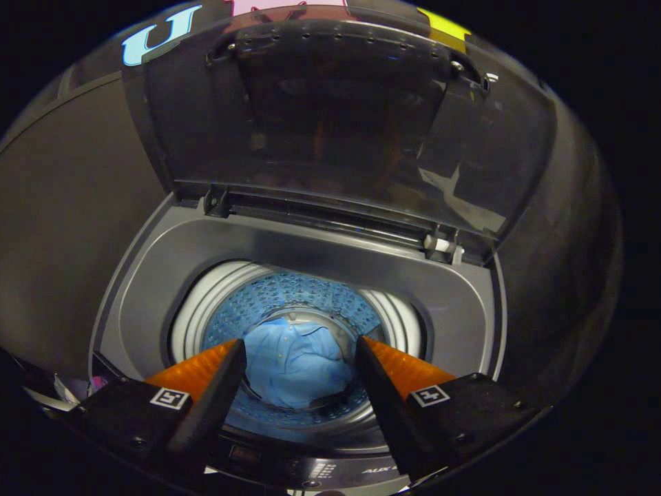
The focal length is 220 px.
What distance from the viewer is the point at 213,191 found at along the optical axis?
0.206 meters

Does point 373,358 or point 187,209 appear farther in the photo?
point 187,209

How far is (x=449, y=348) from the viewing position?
0.176 metres

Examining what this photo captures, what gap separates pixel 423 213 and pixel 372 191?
5.5 centimetres

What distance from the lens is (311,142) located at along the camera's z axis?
16.4 cm

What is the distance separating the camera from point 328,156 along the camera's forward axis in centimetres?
17.2

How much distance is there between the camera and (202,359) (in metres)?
0.102

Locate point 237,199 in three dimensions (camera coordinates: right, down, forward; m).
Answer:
(-0.096, -0.059, 0.214)

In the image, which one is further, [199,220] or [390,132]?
[199,220]

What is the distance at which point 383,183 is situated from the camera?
18.5 cm

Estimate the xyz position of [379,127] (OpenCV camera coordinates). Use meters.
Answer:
(0.041, -0.105, 0.144)

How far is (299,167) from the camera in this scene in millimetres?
185

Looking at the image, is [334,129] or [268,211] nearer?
[334,129]

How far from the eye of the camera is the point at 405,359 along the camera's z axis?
0.114 m

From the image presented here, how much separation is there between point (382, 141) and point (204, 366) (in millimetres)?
217

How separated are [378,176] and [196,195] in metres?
0.198

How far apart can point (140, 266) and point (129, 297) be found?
0.039m
